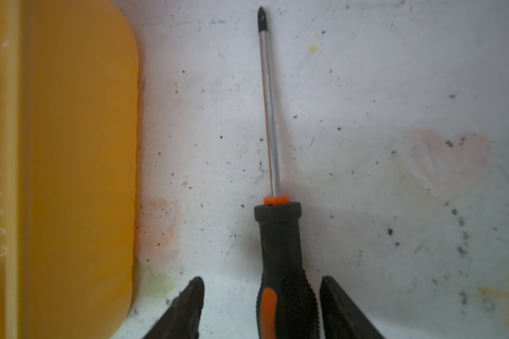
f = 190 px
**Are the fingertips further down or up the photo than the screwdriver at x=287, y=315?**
up

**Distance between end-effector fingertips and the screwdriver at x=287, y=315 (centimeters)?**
1.7

